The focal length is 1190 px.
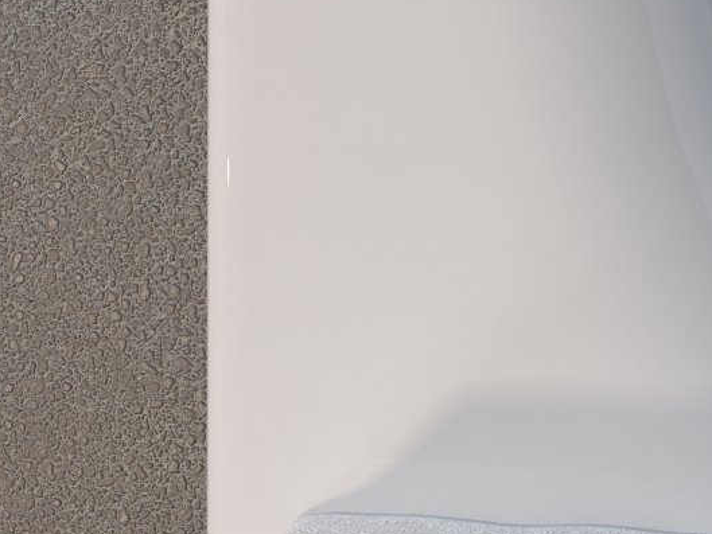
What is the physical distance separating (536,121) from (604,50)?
0.04 metres

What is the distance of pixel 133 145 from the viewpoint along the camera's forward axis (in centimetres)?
98

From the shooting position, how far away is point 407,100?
455mm

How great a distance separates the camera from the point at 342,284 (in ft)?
1.50

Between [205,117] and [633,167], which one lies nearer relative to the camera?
[633,167]

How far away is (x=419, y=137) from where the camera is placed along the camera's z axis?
1.49 ft

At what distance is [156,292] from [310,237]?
536mm

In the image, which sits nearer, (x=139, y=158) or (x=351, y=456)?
(x=351, y=456)

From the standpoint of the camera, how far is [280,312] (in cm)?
46

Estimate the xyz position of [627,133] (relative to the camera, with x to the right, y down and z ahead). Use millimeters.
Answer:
(107, -52, 461)

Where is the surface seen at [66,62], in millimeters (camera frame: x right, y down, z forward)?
(-232, -165, 980)

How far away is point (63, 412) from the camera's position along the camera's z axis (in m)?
0.98

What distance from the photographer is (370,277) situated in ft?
1.50

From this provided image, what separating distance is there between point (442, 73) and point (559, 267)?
0.28 feet

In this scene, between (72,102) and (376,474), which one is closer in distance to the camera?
(376,474)

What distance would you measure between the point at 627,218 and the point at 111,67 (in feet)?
2.03

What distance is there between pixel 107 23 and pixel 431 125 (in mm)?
589

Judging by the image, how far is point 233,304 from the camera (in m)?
0.46

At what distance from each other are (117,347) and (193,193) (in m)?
0.14

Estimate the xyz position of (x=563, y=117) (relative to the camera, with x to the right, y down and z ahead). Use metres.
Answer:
(0.08, -0.06, 0.45)

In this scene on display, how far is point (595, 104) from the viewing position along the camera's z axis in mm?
457
